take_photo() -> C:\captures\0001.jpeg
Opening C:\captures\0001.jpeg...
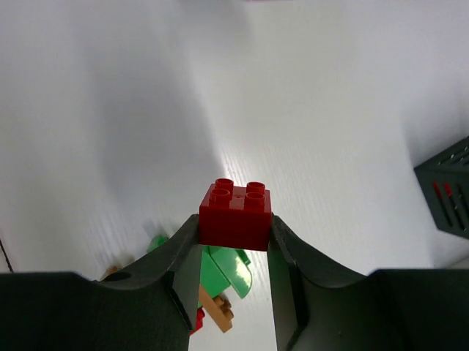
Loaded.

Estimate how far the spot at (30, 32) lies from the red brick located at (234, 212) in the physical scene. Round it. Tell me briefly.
Roughly 23 centimeters in a straight line.
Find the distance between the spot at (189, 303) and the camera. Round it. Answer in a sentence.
The spot at (189, 303) sits about 10 centimeters away.
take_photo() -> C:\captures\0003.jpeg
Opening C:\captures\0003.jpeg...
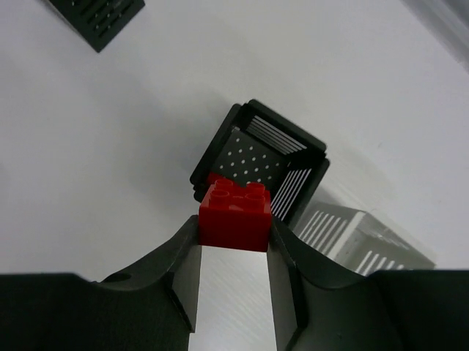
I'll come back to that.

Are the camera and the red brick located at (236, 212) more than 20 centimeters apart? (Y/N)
N
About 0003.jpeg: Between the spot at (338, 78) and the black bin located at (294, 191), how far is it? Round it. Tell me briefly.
Estimated: 17 centimeters.
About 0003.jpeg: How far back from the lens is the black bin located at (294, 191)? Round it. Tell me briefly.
Roughly 25 centimeters.
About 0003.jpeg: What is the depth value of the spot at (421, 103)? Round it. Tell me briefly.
Approximately 34 centimeters.
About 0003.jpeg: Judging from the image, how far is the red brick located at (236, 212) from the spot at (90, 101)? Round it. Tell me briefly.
26 centimeters
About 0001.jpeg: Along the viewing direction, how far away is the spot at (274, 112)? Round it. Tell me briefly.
26 centimeters, roughly.
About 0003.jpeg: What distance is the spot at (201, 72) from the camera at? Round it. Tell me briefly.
Estimated at 31 centimeters.
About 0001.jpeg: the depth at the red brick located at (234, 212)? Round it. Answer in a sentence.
It's roughly 12 centimeters from the lens.
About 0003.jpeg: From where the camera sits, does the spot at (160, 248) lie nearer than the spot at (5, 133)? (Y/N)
Y
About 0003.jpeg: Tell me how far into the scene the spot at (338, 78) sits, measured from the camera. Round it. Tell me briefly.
33 centimeters or so.
